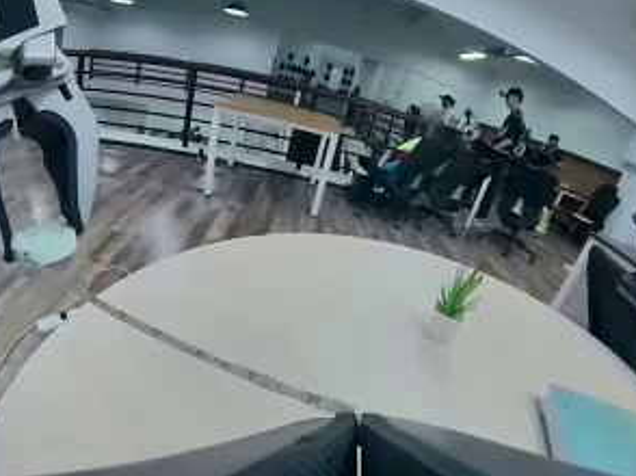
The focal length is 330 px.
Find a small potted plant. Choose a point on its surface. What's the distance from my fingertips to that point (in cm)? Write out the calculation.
Where the fingertips would meet: pixel (340, 411), depth: about 10.7 cm
Small potted plant: pixel (461, 297), depth: about 46.7 cm
Ahead = object depth - fingertip depth = 46.7 - 10.7 = 36.0 cm
Right of the fingertips: about 15.6 cm
Down from the fingertips: about 0.5 cm
Straight-line distance = sqrt(ahead^2 + right^2 + down^2) = sqrt(36.0^2 + 15.6^2 + 0.5^2) = 39.2 cm
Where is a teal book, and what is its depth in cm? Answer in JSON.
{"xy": [595, 435], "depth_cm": 33.3}
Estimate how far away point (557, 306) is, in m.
2.154
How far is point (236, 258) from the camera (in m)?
0.533
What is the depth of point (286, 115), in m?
2.501
